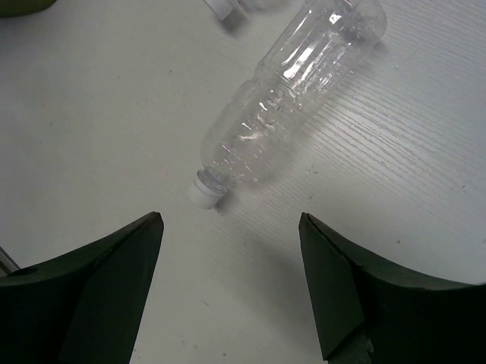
Operator: For a vector drawn from the cap @ column 201, row 195 to the white-capped bottle @ column 331, row 33 in image coordinates, does its horizontal component point right or left?
Robot: Right.
Operator: To bring the white-capped bottle @ column 331, row 33 toward the cap @ column 201, row 195, should the gripper drag it rightward in the image?
Robot: No.
